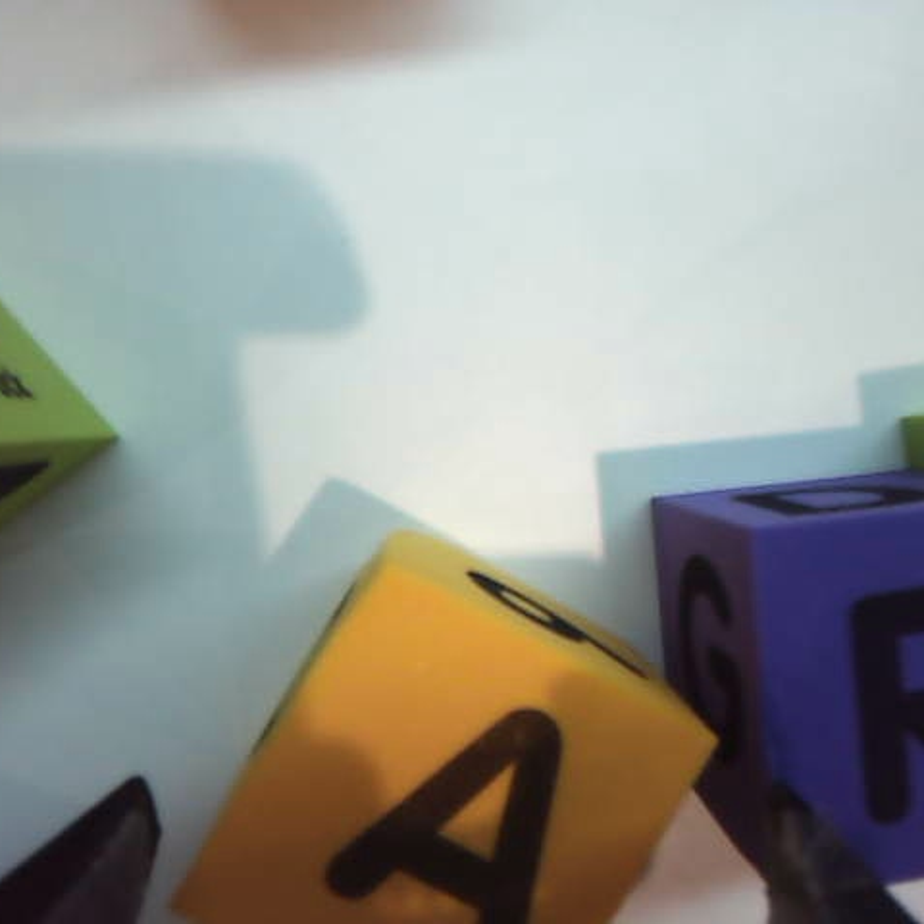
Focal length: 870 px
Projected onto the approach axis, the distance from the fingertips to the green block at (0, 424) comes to 3 cm.
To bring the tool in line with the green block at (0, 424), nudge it left.
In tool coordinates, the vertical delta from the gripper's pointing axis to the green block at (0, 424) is 3 cm up.
